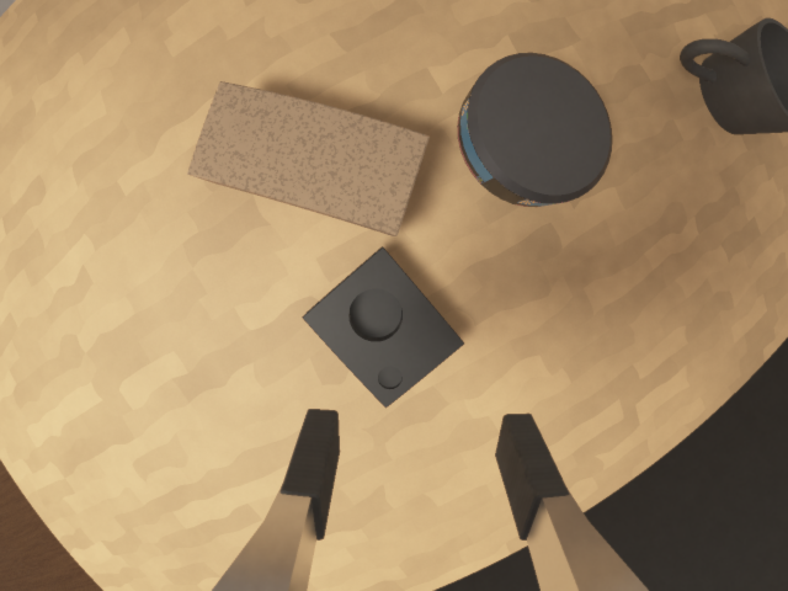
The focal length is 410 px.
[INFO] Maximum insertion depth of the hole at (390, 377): 0.3 cm
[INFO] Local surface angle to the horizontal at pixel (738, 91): 84°
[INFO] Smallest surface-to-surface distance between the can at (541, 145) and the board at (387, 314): 6.5 cm
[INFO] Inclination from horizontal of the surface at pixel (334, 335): 0°
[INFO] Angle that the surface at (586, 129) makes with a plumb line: 90°
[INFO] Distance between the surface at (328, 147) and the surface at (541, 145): 10.6 cm
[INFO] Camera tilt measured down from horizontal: 82°
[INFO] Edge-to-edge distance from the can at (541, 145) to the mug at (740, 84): 8.4 cm
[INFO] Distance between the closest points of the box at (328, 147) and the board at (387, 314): 0.7 cm
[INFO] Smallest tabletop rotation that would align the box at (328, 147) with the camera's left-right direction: 18°
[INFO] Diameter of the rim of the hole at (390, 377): 1.3 cm
